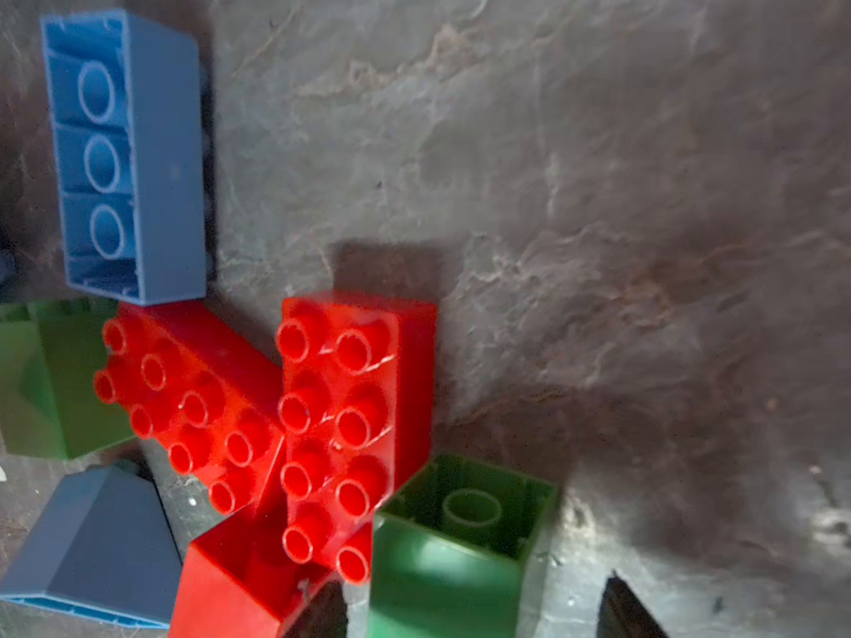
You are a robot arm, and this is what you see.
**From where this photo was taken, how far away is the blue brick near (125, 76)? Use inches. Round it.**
roughly 5 in

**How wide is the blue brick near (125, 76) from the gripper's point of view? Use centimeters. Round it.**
roughly 4 cm

